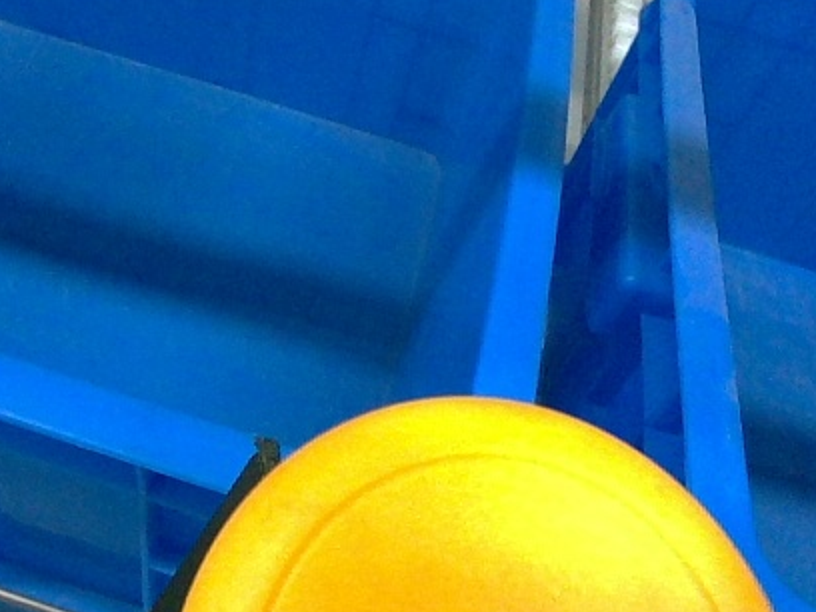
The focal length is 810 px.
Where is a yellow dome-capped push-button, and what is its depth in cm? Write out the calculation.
Location: (465, 581)
Edge pixels: (197, 580), (753, 580)
Span in pixels = 753 - 197 = 556 px
True span ≈ 4.9 cm
Depth = focal length * true span / span in pixels = 810 * 4.9 / 556 = 7.1 cm
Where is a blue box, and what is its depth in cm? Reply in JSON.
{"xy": [751, 277], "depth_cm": 46.8}
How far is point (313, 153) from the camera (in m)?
0.464
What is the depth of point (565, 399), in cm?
32.0
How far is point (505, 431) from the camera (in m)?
0.076
